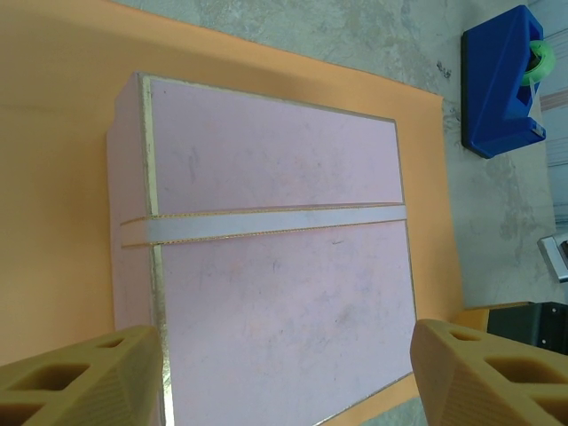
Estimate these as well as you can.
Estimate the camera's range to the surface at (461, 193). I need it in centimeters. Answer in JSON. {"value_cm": 39.0}
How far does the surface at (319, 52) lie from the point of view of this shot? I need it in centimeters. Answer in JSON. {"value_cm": 27.2}
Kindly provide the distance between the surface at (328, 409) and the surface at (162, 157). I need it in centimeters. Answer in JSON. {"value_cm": 13.0}
